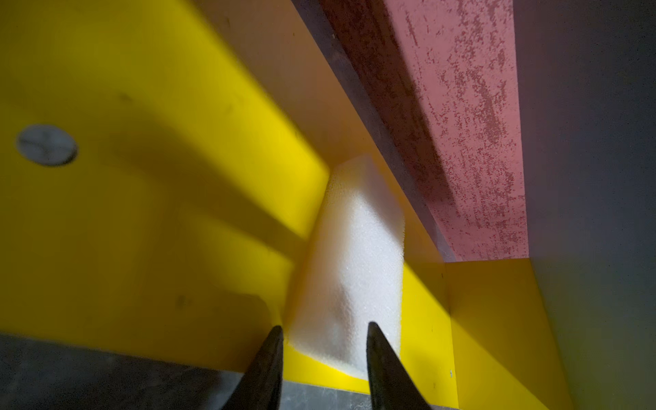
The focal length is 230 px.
(1) How far off is the cream sponge at x=354, y=255 from the hand's fingertips?
[A] 33 millimeters [B] 22 millimeters [C] 50 millimeters [D] 15 millimeters
Solution: [C] 50 millimeters
